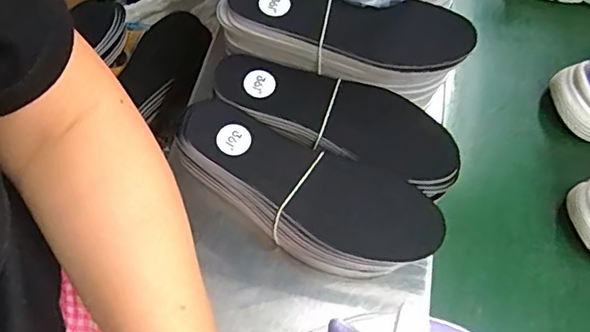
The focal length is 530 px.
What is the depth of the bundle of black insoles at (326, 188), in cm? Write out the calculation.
Edge pixels: (175, 135), (438, 249)
Physical span: about 23.0 cm
Span in pixels = sqrt((438 - 175)^2 + (249 - 135)^2) = 287 px
Distance = focal length * physical span / span in pixels = 530 * 23.0 / 287 = 42.5 cm
